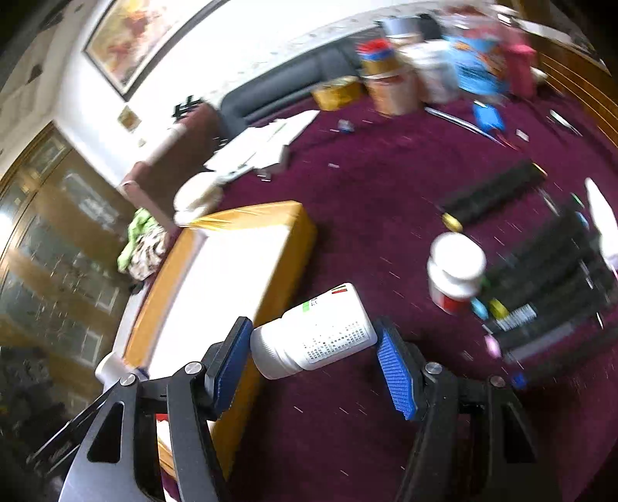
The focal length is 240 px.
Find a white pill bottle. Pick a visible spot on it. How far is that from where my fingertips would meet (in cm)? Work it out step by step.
Where the fingertips would meet: pixel (312, 326), depth: about 12.9 cm
White pill bottle: pixel (315, 336), depth: about 10.1 cm
Ahead = object depth - fingertip depth = 10.1 - 12.9 = -2.8 cm
Right of the fingertips: about 0.1 cm
Down from the fingertips: about -0.3 cm
Straight-line distance = sqrt(ahead^2 + right^2 + down^2) = sqrt((-2.8)^2 + 0.1^2 + (-0.3)^2) = 2.8 cm
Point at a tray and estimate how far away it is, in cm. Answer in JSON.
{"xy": [294, 247], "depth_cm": 23.3}
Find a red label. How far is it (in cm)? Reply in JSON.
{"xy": [449, 302], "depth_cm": 14.0}
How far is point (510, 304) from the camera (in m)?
0.12
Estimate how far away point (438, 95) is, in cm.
28.4
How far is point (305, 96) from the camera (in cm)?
118.7
